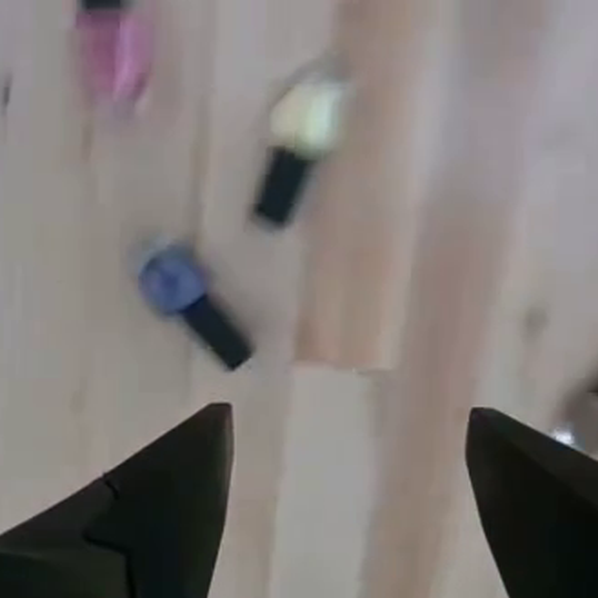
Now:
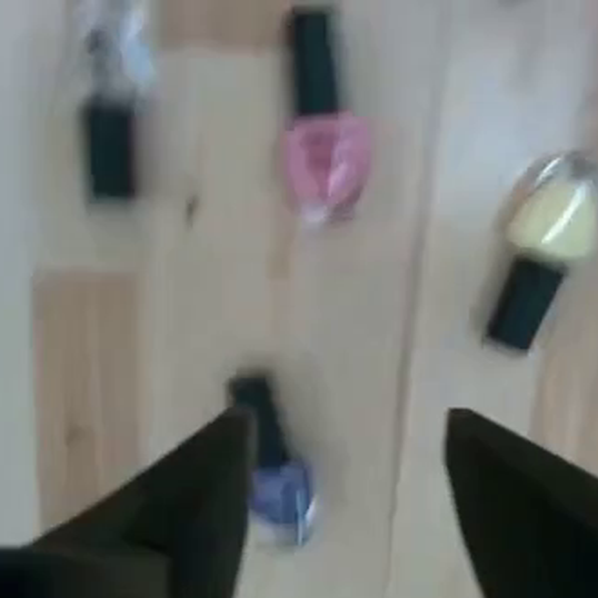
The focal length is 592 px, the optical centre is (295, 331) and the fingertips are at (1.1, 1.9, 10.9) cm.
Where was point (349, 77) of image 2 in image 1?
out of view
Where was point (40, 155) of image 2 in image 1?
out of view
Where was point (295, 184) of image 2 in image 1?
[90, 75]
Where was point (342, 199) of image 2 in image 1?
[130, 91]
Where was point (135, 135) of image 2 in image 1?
out of view
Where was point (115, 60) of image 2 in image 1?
out of view
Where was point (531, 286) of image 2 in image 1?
[288, 171]
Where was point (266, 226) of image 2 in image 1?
[71, 114]
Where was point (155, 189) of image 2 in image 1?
out of view
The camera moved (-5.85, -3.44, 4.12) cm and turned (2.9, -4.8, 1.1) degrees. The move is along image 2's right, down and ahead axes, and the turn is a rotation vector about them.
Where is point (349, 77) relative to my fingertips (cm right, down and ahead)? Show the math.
Match in image 1: out of view, so can't triangulate
Depth by eye ≈ 18.1 cm
Right of the camera = (x - centre x) · depth / focal length = (349 - 295) · 18.1 / 592 = 1.7 cm
Down from the camera = (y - centre y) · depth / focal length = (77 - 331) · 18.1 / 592 = -7.8 cm
Offset = (right, down, depth) - fingertips = (1.7, -7.8, 18.1) - (1.1, 1.9, 10.9) = (0.6, -9.7, 7.2) cm
Between the fingers? no
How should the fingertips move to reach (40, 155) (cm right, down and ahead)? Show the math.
Match in image 1: out of view, so can't triangulate
Depth by eye ≈ 19.2 cm
Right of the camera = (x - centre x) · depth / focal length = (40 - 295) · 19.2 / 592 = -8.3 cm
Down from the camera = (y - centre y) · depth / focal length = (155 - 331) · 19.2 / 592 = -5.7 cm
Offset = (right, down, depth) - fingertips = (-8.3, -5.7, 19.2) - (1.1, 1.9, 10.9) = (-9.4, -7.6, 8.3) cm
Between the fingers? no
